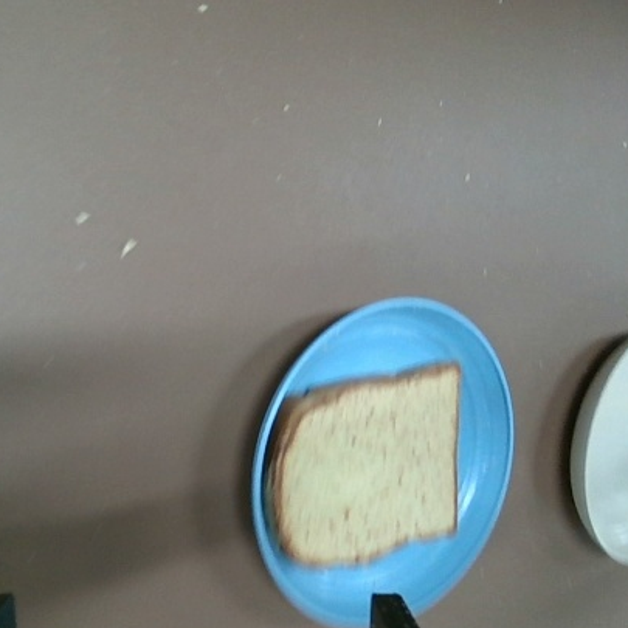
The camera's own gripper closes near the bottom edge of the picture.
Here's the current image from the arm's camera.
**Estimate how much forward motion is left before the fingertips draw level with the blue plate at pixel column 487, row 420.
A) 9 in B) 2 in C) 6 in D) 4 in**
A

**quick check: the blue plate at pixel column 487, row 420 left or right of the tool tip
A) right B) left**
A

